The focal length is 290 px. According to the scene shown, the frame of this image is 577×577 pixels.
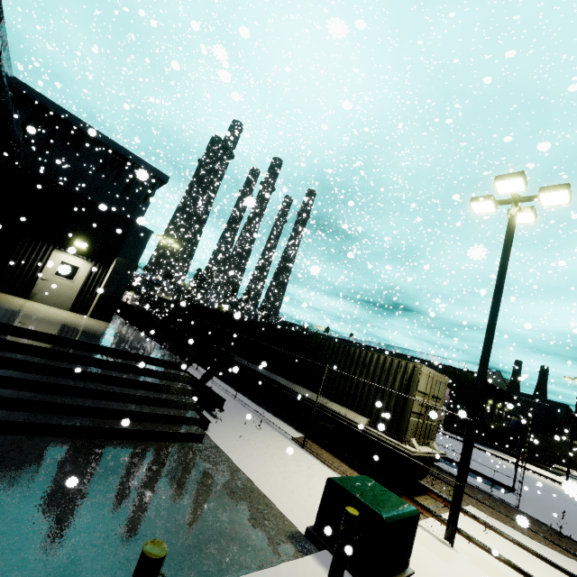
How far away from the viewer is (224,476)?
663cm

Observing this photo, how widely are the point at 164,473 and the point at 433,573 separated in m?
5.62

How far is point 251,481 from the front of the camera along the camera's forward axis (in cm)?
684

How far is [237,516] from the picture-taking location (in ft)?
17.6

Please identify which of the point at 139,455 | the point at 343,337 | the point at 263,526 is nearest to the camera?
the point at 263,526

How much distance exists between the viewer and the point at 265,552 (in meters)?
4.69

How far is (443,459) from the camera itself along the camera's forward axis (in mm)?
20000

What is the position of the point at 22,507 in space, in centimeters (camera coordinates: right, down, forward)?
(-364, 298, 394)

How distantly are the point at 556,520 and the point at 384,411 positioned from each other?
10.4 m

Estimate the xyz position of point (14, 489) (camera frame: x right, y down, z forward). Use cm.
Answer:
(-396, 292, 418)

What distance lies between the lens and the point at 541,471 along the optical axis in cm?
2839

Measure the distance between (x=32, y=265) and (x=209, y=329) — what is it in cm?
1119

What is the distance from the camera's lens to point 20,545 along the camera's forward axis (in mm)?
3404

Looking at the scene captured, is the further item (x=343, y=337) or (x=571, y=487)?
(x=343, y=337)

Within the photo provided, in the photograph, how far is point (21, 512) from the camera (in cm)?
385

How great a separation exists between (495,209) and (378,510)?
957 cm

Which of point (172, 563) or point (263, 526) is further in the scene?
point (263, 526)

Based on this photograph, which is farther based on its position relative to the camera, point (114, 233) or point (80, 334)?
point (114, 233)

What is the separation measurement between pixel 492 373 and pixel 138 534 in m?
49.7

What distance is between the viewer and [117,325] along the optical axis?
1444cm

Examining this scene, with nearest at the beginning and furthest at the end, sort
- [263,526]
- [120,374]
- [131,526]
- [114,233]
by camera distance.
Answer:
1. [131,526]
2. [263,526]
3. [120,374]
4. [114,233]

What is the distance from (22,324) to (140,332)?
284 inches

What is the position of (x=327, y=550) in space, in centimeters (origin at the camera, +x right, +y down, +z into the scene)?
(70, 468, 515)
